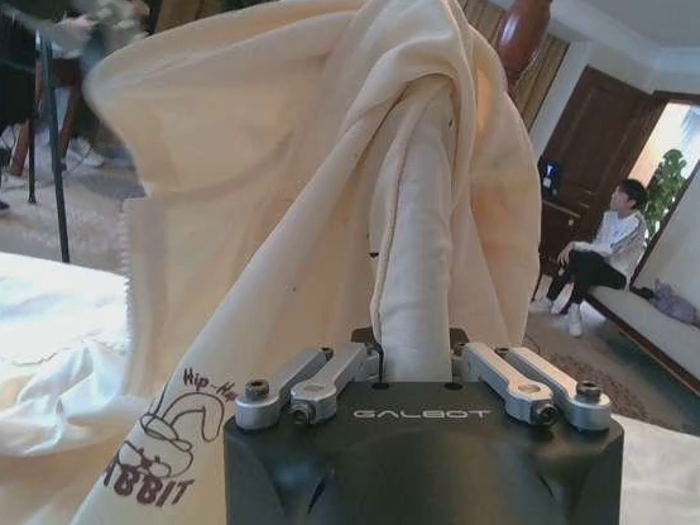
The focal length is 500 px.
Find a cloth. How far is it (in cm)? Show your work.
Location: (618, 240)
Edge pixels: (605, 257), (635, 212)
Size in the image = sqrt((635 - 605)^2 + (257 - 212)^2) = 54 px
True size ≈ 41.3 cm
Depth = focal length * true size / size in the image = 500 * 41.3 / 54 = 382.4 cm
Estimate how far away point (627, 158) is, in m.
4.785
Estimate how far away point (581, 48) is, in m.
4.679
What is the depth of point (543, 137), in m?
4.764
